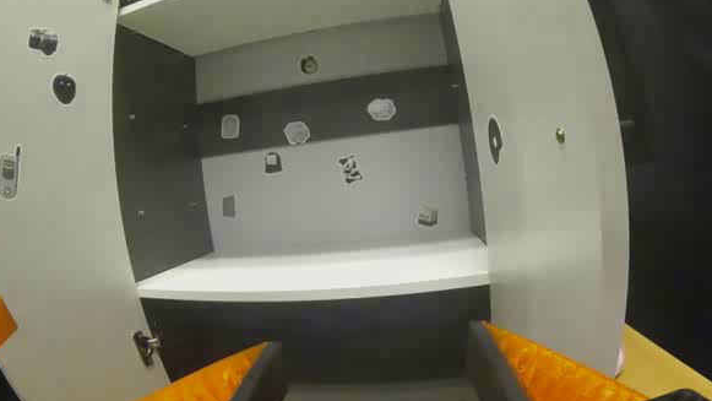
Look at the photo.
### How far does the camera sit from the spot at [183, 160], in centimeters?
71.1 centimeters

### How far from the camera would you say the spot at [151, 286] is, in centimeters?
51.1 centimeters

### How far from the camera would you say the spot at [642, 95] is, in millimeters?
796 millimeters

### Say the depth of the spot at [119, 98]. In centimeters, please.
50.0 centimeters

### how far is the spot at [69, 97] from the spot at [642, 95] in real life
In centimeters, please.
120.6 centimeters

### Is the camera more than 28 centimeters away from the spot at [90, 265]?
Yes

